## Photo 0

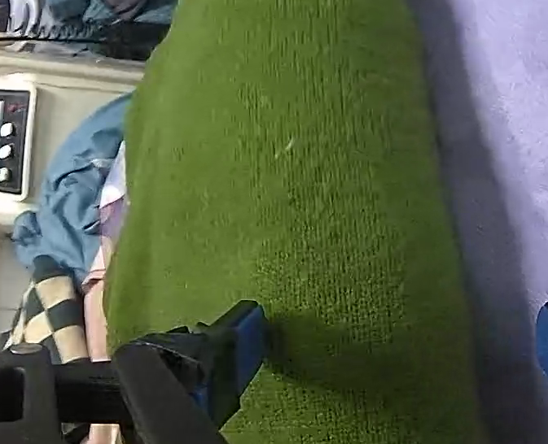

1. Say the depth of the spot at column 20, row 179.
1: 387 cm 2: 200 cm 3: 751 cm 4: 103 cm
4
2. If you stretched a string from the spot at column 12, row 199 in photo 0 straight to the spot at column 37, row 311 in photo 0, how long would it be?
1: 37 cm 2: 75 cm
1
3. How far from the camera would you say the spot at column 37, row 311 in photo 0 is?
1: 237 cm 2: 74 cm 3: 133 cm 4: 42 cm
2
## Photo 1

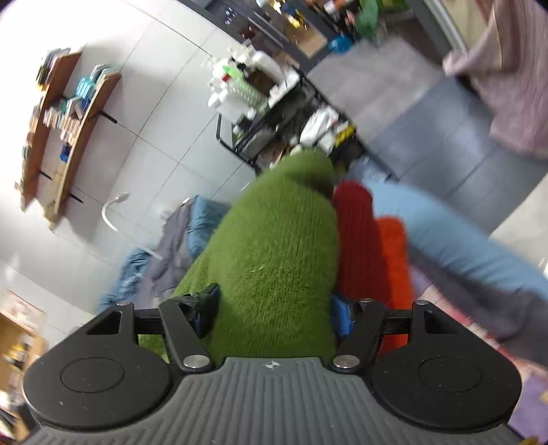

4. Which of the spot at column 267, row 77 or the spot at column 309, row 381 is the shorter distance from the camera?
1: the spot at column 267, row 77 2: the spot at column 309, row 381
2
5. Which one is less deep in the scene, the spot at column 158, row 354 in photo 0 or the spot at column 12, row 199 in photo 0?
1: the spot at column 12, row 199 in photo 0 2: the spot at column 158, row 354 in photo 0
2
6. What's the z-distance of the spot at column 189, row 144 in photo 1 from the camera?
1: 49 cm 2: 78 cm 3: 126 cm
3
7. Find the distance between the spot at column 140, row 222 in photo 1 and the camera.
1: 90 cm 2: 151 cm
2
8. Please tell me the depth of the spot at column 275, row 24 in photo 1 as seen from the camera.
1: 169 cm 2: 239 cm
2
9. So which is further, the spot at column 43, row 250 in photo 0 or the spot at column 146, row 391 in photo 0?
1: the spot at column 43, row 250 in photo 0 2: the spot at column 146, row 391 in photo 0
1
